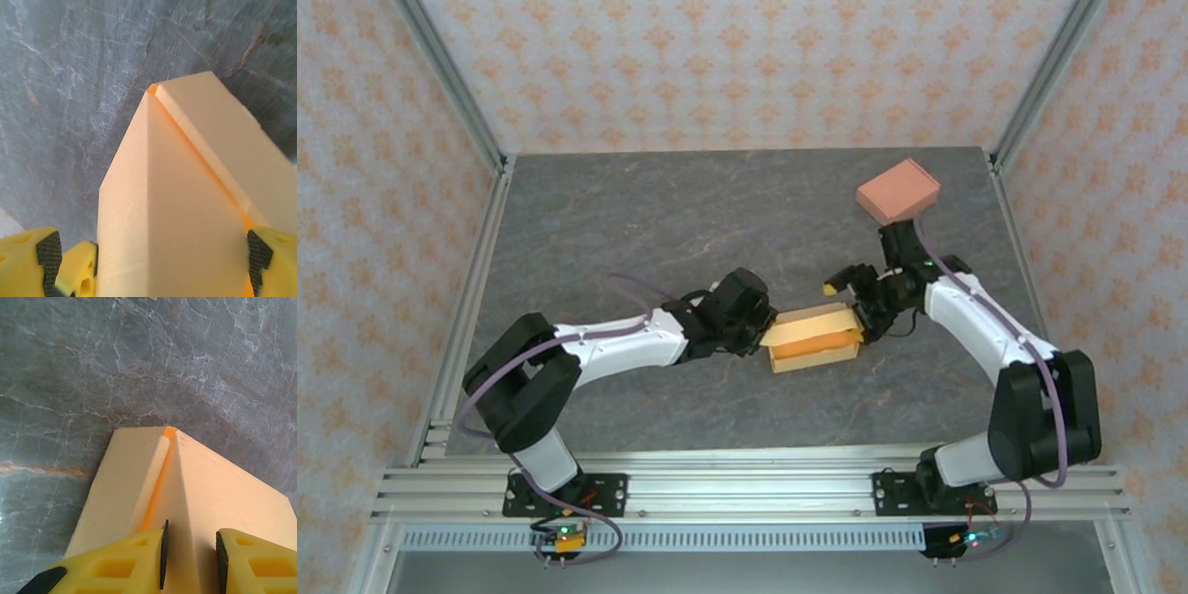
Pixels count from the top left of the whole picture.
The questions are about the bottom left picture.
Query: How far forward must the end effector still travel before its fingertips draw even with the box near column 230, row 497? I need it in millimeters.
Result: 34 millimeters or so.
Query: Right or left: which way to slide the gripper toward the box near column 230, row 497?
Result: That's right.
